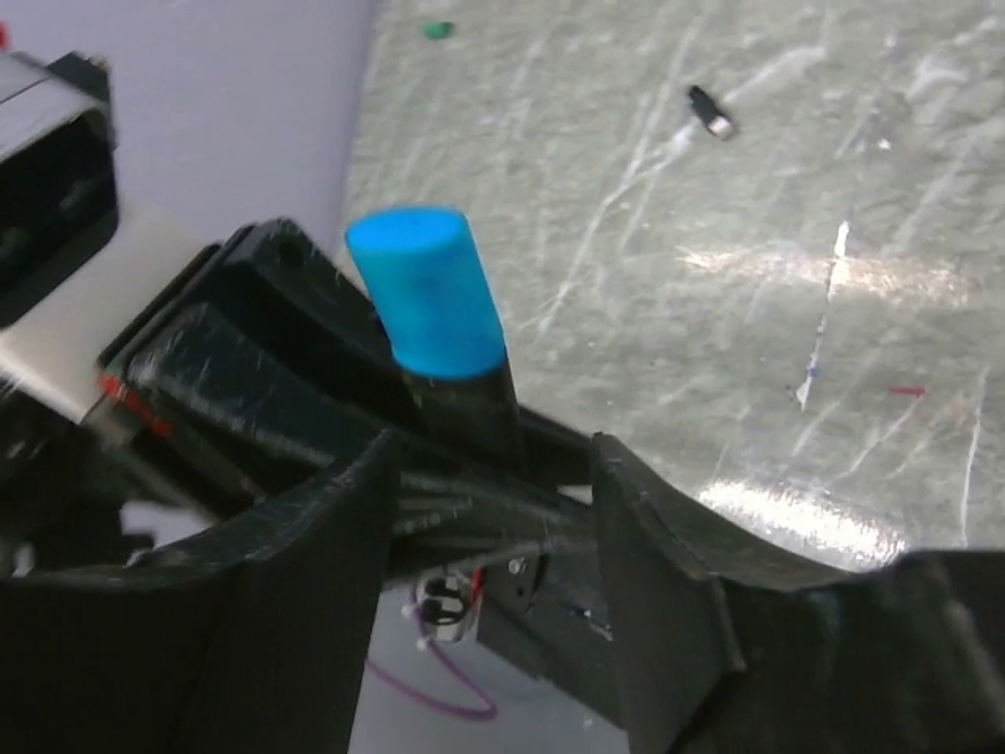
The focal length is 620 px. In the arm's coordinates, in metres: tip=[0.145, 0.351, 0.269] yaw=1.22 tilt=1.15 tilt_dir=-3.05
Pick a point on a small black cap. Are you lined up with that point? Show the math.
Small black cap: pixel (712, 115)
Going straight down, the gripper lands at: (573, 449)
Gap right in the picture ≈ -0.057 m (measured parallel to the ground, though from here the point appears right of the landing spot)
Gap up in the picture ≈ 0.199 m
Picture right, in the arm's axes = (cos(yaw), sin(yaw)) = (cos(1.22), sin(1.22)) = (0.344, 0.939)
Picture up, in the arm's axes = (-sin(yaw), cos(yaw)) = (-0.939, 0.344)
Move = gap right × picture right + gap up × picture up = -0.057 × (0.344, 0.939) + 0.199 × (-0.939, 0.344) = (-0.206, 0.015) m
Goal = tip + move = (0.145, 0.351) + (-0.206, 0.015) = (-0.061, 0.366) m
Length of the move = √((-0.206)² + 0.015²) = 0.207 m
Lined up (within 0.02 m)? 0.207 ≥ 0.02, so no
